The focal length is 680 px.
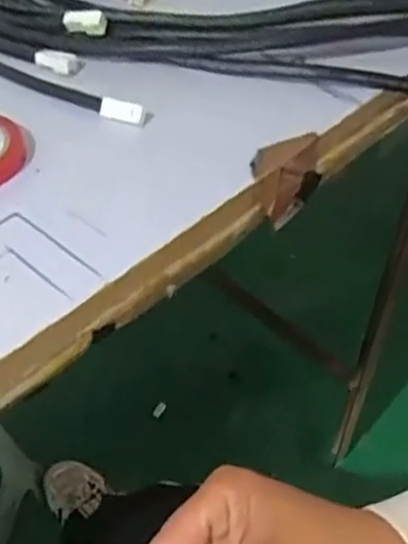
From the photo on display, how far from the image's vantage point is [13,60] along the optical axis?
18.33 inches

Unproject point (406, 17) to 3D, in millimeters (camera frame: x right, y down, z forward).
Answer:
(120, -148, 453)

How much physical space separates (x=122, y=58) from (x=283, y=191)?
144mm

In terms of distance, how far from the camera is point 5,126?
416mm

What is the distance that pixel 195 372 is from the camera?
119.1 cm

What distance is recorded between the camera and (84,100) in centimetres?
43.7

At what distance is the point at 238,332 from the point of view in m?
1.185

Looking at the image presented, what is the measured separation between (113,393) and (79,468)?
0.575ft

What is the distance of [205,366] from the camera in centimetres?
119.1

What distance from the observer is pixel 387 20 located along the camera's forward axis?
0.451 m

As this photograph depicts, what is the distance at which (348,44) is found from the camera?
452 mm

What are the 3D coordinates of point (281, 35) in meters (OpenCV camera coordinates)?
(0.045, -0.139, 0.450)

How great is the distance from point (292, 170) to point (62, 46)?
18.0 cm

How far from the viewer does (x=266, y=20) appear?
0.460 metres

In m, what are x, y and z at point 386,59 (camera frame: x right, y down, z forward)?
(0.111, -0.127, 0.462)
